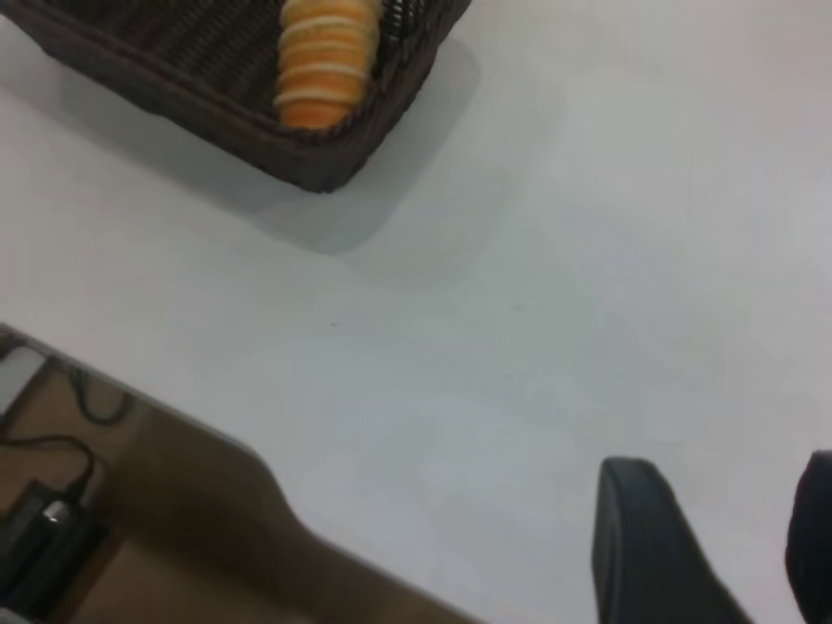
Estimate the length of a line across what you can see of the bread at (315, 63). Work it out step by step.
Real span ~ 5.5 cm
Opposite edges: (278, 61), (370, 67)
Span in pixels = sqrt((370 - 278)**2 + (67 - 61)**2) = 92 px
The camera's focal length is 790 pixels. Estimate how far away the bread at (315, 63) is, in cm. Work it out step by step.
Depth = focal length * real span / span in pixels = 790 * 5.5 / 92 = 47.2 cm
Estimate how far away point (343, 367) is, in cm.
44.8
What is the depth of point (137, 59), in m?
0.417
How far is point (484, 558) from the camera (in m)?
0.405
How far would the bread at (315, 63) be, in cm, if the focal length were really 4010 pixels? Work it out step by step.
Depth = focal length * real span / span in pixels = 4010 * 5.5 / 92 = 239.7 cm
